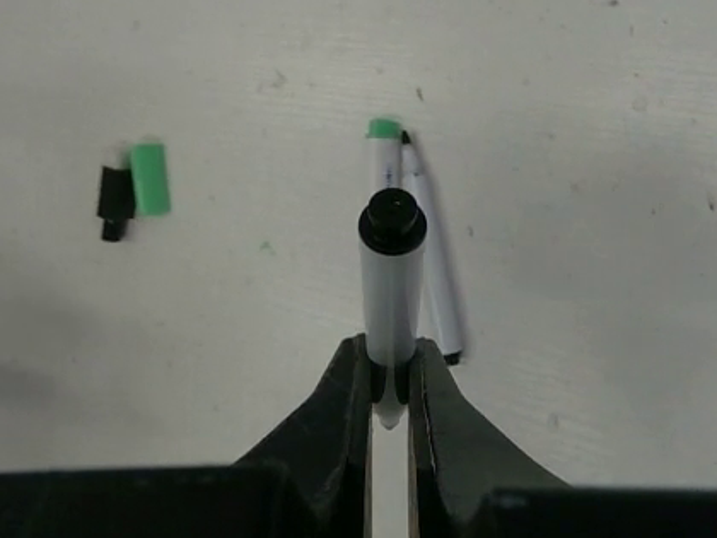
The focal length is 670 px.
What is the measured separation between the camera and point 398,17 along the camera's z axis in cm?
24.3

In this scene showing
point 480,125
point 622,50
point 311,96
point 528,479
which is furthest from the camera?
point 311,96

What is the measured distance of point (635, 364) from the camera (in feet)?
0.752

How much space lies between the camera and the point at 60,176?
317mm

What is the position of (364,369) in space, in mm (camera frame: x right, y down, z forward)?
(1, 18, 124)

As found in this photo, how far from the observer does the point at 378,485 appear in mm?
275

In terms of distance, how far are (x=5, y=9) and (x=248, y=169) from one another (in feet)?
0.494

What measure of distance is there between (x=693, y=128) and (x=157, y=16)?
8.55 inches

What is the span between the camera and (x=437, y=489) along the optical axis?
74mm

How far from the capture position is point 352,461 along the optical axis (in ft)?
0.279

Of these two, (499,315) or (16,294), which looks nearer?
(499,315)

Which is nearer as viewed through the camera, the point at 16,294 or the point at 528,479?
the point at 528,479

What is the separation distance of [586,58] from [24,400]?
30.6cm

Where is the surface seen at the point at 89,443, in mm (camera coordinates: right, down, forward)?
(-128, 83, 333)

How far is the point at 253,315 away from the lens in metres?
0.287

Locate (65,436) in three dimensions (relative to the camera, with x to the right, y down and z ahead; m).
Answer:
(-0.142, 0.081, 0.338)

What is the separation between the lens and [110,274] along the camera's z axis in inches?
12.33

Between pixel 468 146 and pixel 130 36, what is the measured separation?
0.158 metres

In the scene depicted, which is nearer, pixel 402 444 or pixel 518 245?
pixel 518 245

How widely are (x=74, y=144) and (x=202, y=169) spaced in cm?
7.0

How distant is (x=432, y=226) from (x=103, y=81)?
16.5cm

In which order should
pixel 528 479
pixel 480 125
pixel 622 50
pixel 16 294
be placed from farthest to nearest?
1. pixel 16 294
2. pixel 480 125
3. pixel 622 50
4. pixel 528 479

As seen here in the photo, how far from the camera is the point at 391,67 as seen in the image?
24.7cm
